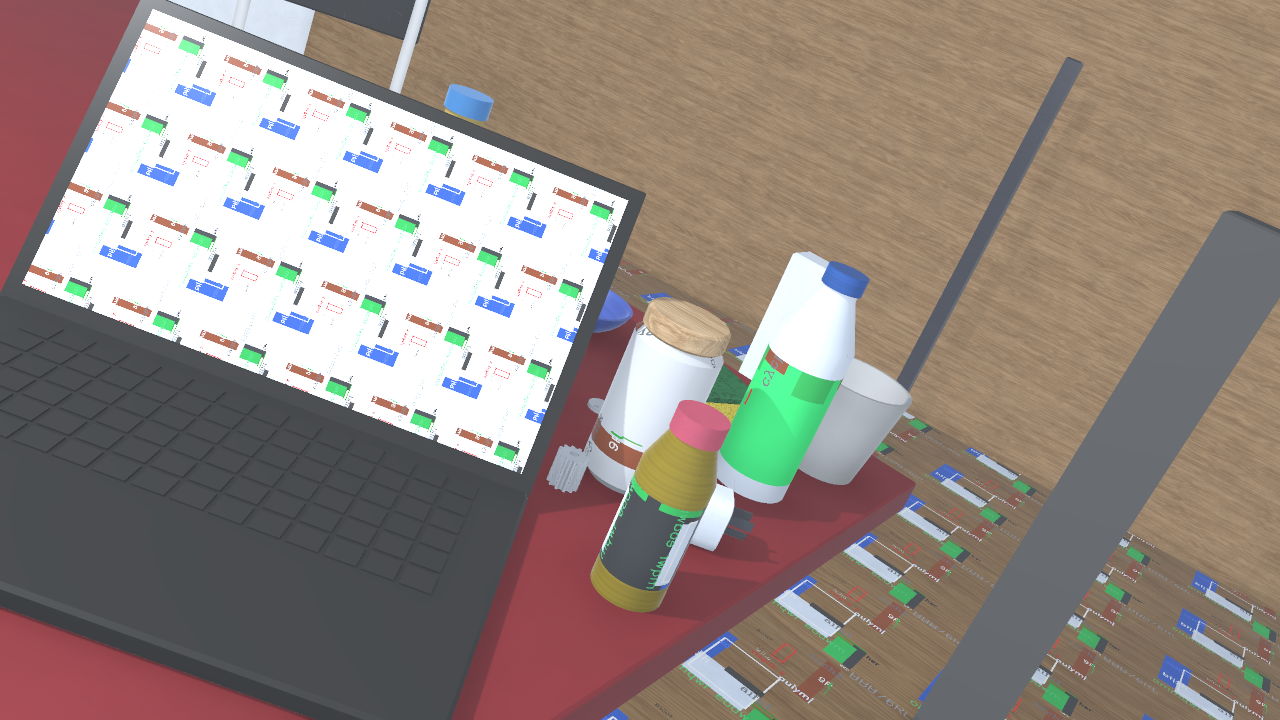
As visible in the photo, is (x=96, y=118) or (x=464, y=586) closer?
(x=464, y=586)

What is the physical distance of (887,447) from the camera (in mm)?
3191

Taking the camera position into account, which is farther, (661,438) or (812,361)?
(812,361)

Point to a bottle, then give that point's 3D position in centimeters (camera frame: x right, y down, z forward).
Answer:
(661, 509), at (1.1, 7.8, 56.0)

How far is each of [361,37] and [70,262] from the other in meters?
3.871

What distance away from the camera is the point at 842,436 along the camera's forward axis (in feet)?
2.681

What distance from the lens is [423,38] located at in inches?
160.90

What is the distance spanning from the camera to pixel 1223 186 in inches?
119.90

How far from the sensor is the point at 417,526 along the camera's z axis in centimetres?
55.6

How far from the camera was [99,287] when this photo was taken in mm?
613

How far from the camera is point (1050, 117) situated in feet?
9.410

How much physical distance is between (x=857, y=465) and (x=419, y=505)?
392 mm

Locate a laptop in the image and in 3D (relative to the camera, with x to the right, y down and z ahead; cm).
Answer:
(288,371), at (-20.4, 0.7, 62.0)

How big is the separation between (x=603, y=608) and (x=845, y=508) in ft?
0.960

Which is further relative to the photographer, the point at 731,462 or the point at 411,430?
the point at 731,462

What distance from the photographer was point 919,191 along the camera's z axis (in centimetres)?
340.7

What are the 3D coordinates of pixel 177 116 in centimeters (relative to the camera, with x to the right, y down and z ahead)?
(-27.2, -14.3, 62.9)

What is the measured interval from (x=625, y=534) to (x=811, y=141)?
3.115m

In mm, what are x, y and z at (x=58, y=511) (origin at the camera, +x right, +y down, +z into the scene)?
(-254, 66, 467)
